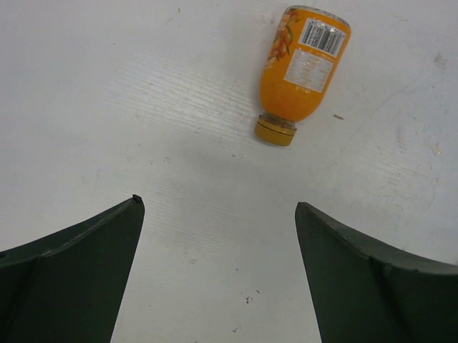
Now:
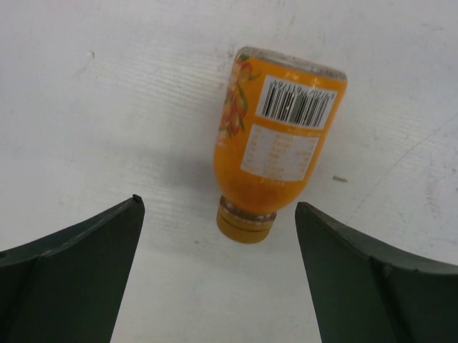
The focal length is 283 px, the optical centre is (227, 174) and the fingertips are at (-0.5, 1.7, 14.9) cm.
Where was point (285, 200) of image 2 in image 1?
[306, 112]
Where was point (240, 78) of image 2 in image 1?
[289, 21]
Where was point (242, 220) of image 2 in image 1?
[276, 125]
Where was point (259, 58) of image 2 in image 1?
[303, 9]
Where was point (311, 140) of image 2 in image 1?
[329, 63]
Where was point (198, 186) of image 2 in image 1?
[240, 112]
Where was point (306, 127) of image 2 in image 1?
[327, 53]
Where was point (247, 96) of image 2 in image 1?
[293, 31]
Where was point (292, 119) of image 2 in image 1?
[320, 46]
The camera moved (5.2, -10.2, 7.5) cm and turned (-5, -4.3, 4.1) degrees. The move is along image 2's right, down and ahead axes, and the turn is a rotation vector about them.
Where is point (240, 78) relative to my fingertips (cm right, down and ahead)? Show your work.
In image 1: (289, 21)
Lens distortion: small
With the camera's turn undone = (289, 21) rotated by (5, 4.3, -4.1) degrees = (303, -21)
Shift in y = -21 - 78 = -99 px
Pixels from centre = -21 - 174 = -195 px
Depth = (focal length * move down - pixels from centre * move ahead) / shift = (283 * (-10.2) - (-195) * 7.5) / (-99) = (-2886.6 - (-1462.5)) / (-99) = -1424.1 / (-99) = 14.4 cm
Right of the camera = (x - centre x) * depth / focal length = (240 - 227) * 14.4 / 283 = 0.7 cm
Down from the camera = (y - centre y) * depth / focal length = (78 - 174) * 14.4 / 283 = -4.9 cm
From the fingertips = (right, down, depth) - fingertips = (0.7, -4.9, 14.4) - (-0.5, 1.7, 14.9) = (1.2, -6.6, -0.5) cm
Between the fingers? no
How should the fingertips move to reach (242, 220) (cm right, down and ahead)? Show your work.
In image 1: (276, 125)
Lens distortion: small
With the camera's turn undone = (276, 125) rotated by (5, 4.3, -4.1) degrees = (295, 94)
Shift in y = 94 - 220 = -126 px
Pixels from centre = 94 - 174 = -80 px
Depth = (focal length * move down - pixels from centre * move ahead) / shift = (283 * (-10.2) - (-80) * 7.5) / (-126) = (-2886.6 - (-600)) / (-126) = -2286.6 / (-126) = 18.1 cm
Right of the camera = (x - centre x) * depth / focal length = (242 - 227) * 18.1 / 283 = 1.0 cm
Down from the camera = (y - centre y) * depth / focal length = (220 - 174) * 18.1 / 283 = 2.9 cm
From the fingertips = (right, down, depth) - fingertips = (1.0, 2.9, 18.1) - (-0.5, 1.7, 14.9) = (1.5, 1.2, 3.2) cm
Between the fingers? no
